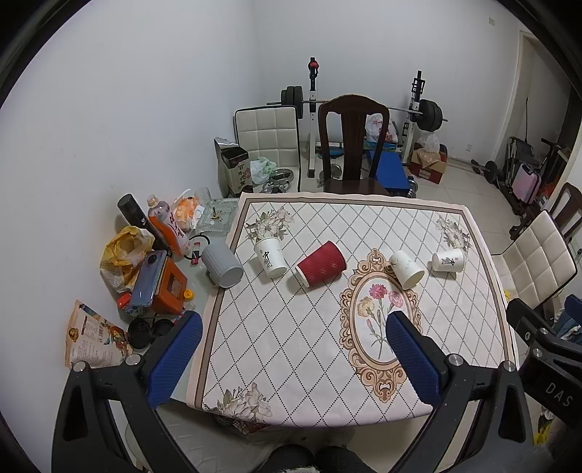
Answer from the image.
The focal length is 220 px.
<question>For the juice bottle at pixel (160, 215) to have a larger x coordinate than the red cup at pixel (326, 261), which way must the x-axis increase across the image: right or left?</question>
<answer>left</answer>
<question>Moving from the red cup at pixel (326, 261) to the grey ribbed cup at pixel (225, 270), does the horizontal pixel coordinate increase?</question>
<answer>no</answer>
